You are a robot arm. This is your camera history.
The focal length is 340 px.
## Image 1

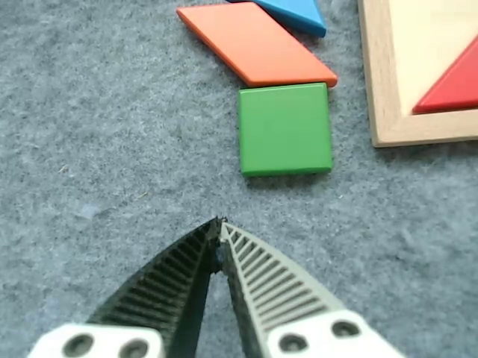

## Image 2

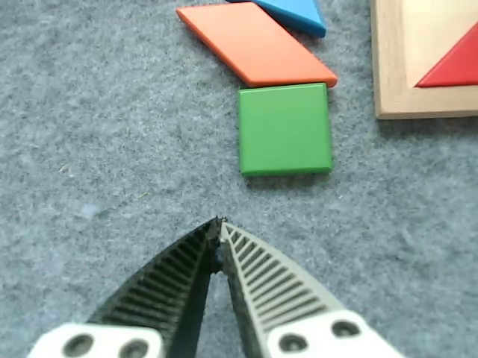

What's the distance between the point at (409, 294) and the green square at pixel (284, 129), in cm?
7.6
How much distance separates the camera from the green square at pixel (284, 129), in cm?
13.0
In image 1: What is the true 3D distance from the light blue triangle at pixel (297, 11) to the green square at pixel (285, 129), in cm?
4.9
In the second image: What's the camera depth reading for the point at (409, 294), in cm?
12.5
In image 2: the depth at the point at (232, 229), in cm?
12.1
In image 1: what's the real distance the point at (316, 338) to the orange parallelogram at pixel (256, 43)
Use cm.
11.0
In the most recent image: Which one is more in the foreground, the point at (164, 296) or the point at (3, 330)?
point at (164, 296)
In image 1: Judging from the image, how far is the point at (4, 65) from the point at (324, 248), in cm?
17.3
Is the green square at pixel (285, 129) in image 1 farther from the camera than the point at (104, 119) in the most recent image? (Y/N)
N
